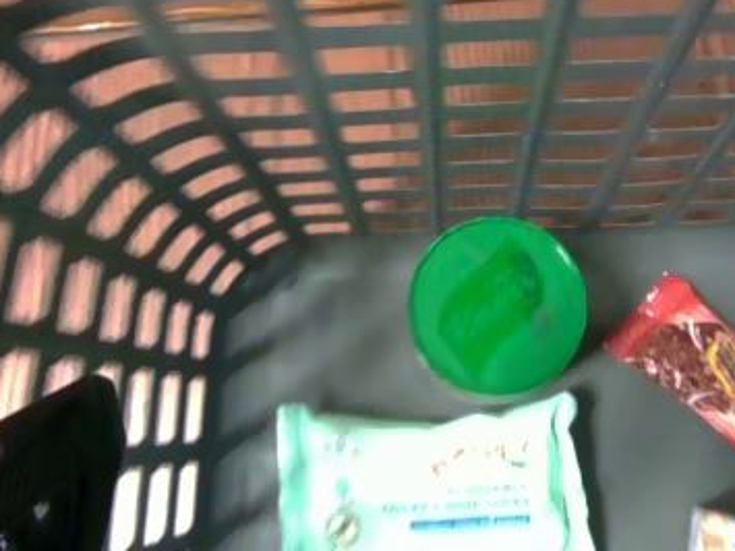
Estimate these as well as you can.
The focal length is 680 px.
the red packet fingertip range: 242mm.
